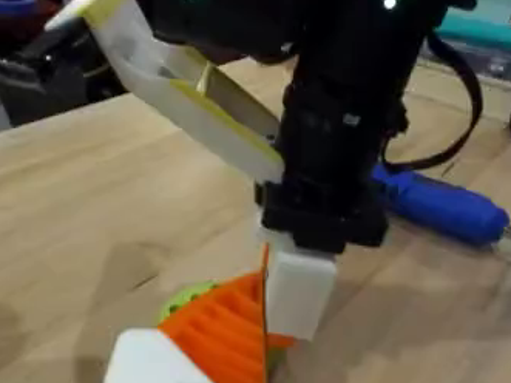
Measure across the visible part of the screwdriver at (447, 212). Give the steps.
Real size ≈ 4.6 cm
Endpoints: (440, 232), (456, 187)
Apparent size = √((456 − 440)² + (232 − 187)²) = 48 px
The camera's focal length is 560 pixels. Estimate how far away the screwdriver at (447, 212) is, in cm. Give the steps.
Distance = focal length × real size ÷ apparent size = 560 × 4.6 ÷ 48 = 53.7 cm
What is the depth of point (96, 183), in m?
0.57
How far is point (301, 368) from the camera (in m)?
0.39
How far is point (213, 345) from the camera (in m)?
0.13
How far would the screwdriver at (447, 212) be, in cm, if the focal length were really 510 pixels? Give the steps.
Distance = focal length × real size ÷ apparent size = 510 × 4.6 ÷ 48 = 48.9 cm
